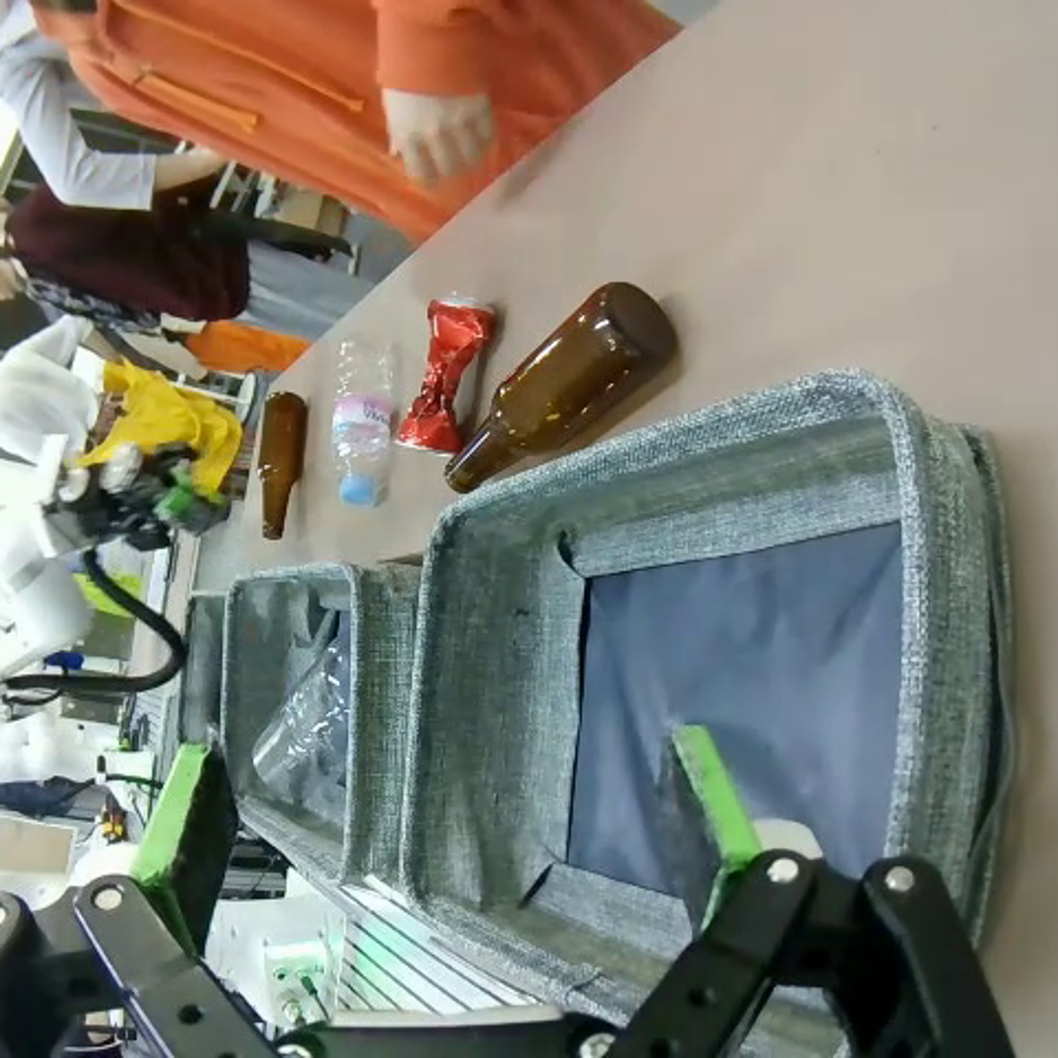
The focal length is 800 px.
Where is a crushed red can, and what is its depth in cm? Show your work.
Location: (461, 325)
Opposite edges: (429, 449), (466, 300)
Size in pixels = sqrt((466 - 429)^2 + (449 - 300)^2) = 154 px
Actual size ≈ 11.7 cm
Depth = focal length * actual size / size in pixels = 800 * 11.7 / 154 = 60.8 cm
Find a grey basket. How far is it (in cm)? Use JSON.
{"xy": [267, 605], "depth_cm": 75.8}
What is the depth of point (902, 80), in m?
0.280
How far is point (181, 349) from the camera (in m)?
2.750
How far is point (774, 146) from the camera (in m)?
0.358
